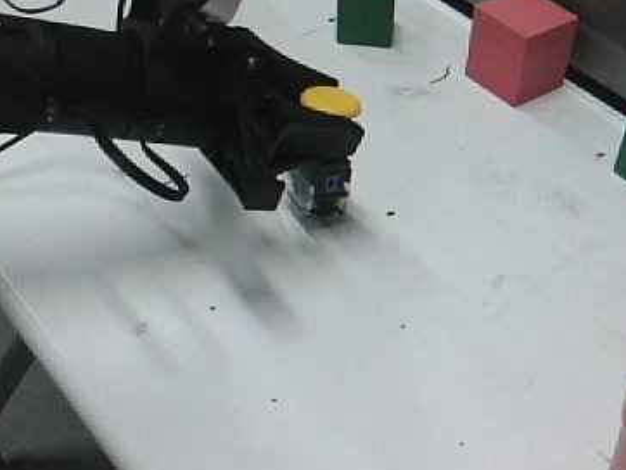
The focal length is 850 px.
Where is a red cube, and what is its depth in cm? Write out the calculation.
Location: (521, 42)
Opposite edges: (471, 35), (567, 57)
Size in pixels = sqrt((567 - 471)^2 + (57 - 35)^2) = 98 px
Physical size: about 7.9 cm
Depth = focal length * physical size / size in pixels = 850 * 7.9 / 98 = 68.5 cm
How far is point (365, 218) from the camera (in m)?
0.590
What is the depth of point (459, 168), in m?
0.636
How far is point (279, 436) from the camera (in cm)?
46.6
